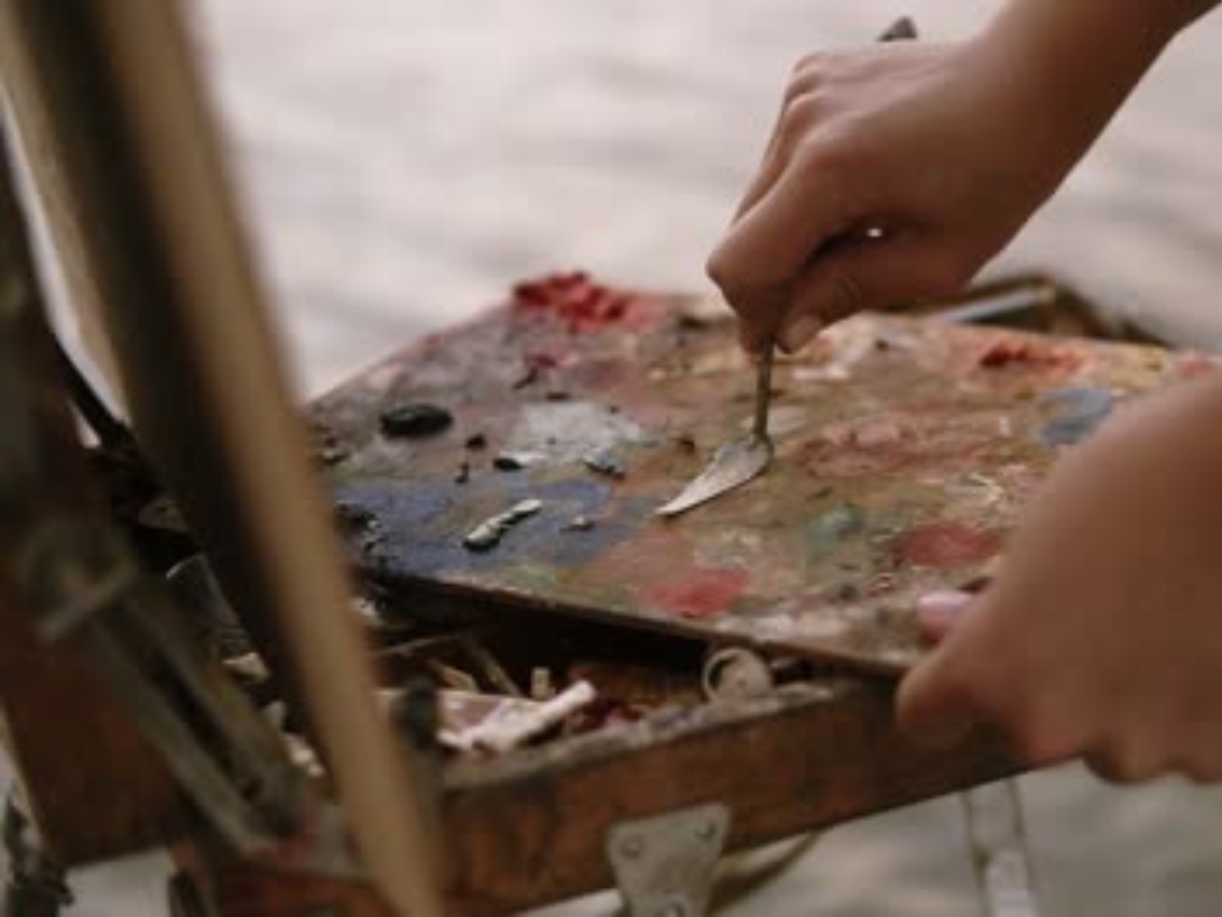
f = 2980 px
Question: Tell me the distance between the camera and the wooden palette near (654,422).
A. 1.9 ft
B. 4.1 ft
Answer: B.

